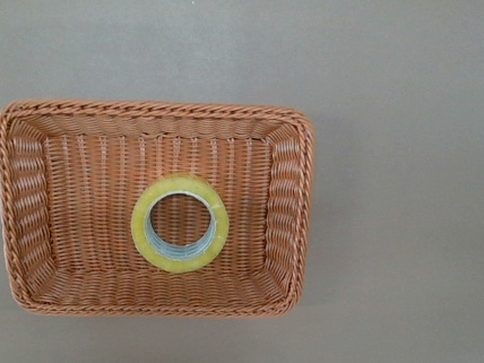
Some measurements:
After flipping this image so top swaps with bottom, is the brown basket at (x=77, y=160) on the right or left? Left
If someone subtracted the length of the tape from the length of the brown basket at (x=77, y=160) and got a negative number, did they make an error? Yes
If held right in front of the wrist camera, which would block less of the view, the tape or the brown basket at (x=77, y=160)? The tape
